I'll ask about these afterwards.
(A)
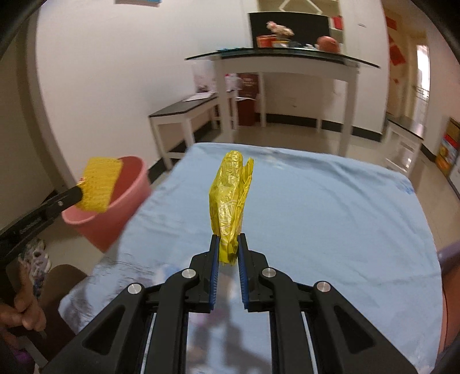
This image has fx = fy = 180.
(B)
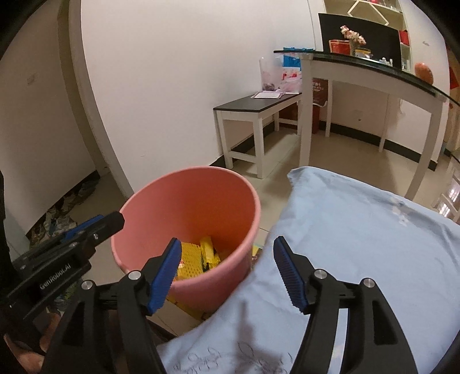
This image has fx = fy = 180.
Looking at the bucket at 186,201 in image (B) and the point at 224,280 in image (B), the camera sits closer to the point at 224,280 in image (B).
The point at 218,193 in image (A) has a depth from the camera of 13.2 cm.
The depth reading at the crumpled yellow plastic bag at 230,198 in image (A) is 12.7 cm.
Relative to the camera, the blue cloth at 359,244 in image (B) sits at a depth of 18.3 cm.
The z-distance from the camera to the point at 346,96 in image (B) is 124.0 cm.
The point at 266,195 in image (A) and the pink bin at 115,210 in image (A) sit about 24.2 cm from each other.
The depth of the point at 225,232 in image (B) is 34.4 cm.
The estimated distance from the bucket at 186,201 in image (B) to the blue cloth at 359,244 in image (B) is 30.4 cm.
